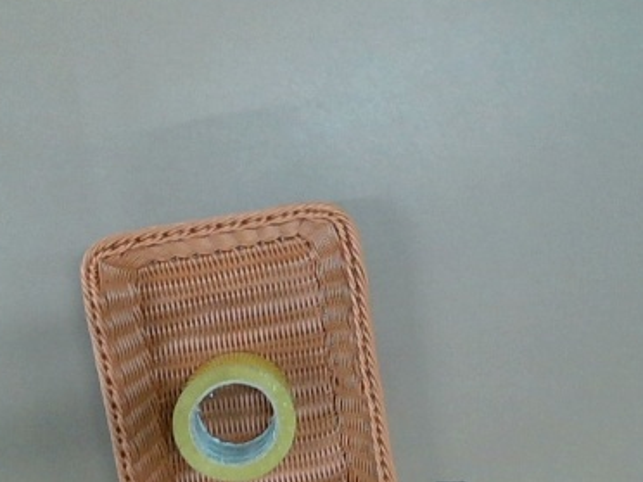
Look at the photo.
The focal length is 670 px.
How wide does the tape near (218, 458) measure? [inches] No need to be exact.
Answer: Approximately 4 inches.
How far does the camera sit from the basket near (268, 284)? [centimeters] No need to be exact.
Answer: Approximately 63 centimeters.
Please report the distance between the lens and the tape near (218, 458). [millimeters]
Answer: Approximately 616 millimeters.
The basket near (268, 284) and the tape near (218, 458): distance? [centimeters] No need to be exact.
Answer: Approximately 17 centimeters.
